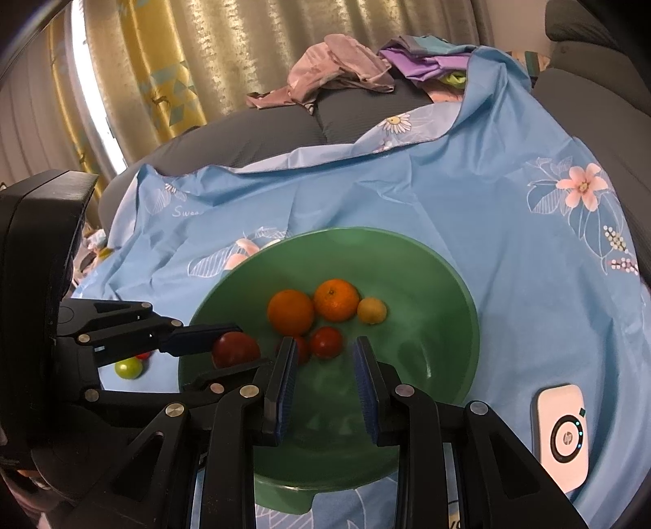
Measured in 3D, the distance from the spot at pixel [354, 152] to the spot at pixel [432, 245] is 294 mm.
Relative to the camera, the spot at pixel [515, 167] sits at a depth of 353 mm.
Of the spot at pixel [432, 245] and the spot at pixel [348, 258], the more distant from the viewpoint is the spot at pixel [432, 245].
